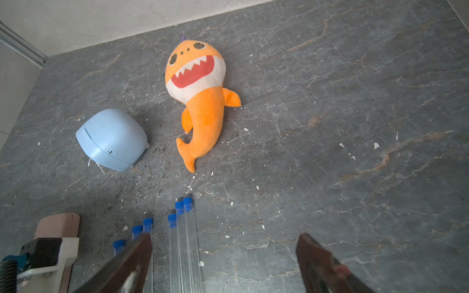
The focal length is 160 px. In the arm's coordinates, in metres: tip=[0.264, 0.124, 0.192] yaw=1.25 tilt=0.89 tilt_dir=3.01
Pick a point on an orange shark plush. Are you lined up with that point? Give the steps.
Orange shark plush: at (196, 67)
Going straight down, the gripper lands at: (252, 228)
Offset right in the picture ~ -0.076 m
Offset up in the picture ~ 0.235 m
Picture right, in the arm's axes = (cos(yaw), sin(yaw)) = (cos(1.25), sin(1.25)) = (0.315, 0.949)
Picture up, in the arm's axes = (-sin(yaw), cos(yaw)) = (-0.949, 0.315)
Move = offset right * picture right + offset up * picture up = -0.076 * (0.315, 0.949) + 0.235 * (-0.949, 0.315) = (-0.247, 0.002) m
Target = tip + move = (0.264, 0.124) + (-0.247, 0.002) = (0.017, 0.126) m
Length of the move = sqrt((-0.247)**2 + 0.002**2) = 0.247 m
Lined up (within 0.02 m)? 0.247 >= 0.02, so no
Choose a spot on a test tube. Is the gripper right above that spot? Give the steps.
Test tube: at (196, 278)
Going straight down, the gripper lands at: (252, 228)
Offset right in the picture ~ -0.090 m
Offset up in the picture ~ -0.067 m
Picture right, in the arm's axes = (cos(yaw), sin(yaw)) = (cos(1.25), sin(1.25)) = (0.315, 0.949)
Picture up, in the arm's axes = (-sin(yaw), cos(yaw)) = (-0.949, 0.315)
Move = offset right * picture right + offset up * picture up = -0.090 * (0.315, 0.949) + (-0.067) * (-0.949, 0.315) = (0.035, -0.107) m
Target = tip + move = (0.264, 0.124) + (0.035, -0.107) = (0.299, 0.017) m
Length of the move = sqrt(0.035**2 + (-0.107)**2) = 0.113 m
Lined up (within 0.02 m)? 0.113 >= 0.02, so no
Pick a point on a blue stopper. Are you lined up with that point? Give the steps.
Blue stopper: at (188, 200)
Going straight down, the gripper lands at: (252, 228)
Offset right in the picture ~ -0.107 m
Offset up in the picture ~ 0.039 m
Picture right, in the arm's axes = (cos(yaw), sin(yaw)) = (cos(1.25), sin(1.25)) = (0.315, 0.949)
Picture up, in the arm's axes = (-sin(yaw), cos(yaw)) = (-0.949, 0.315)
Move = offset right * picture right + offset up * picture up = -0.107 * (0.315, 0.949) + 0.039 * (-0.949, 0.315) = (-0.071, -0.089) m
Target = tip + move = (0.264, 0.124) + (-0.071, -0.089) = (0.193, 0.035) m
Length of the move = sqrt((-0.071)**2 + (-0.089)**2) = 0.114 m
Lined up (within 0.02 m)? 0.114 >= 0.02, so no
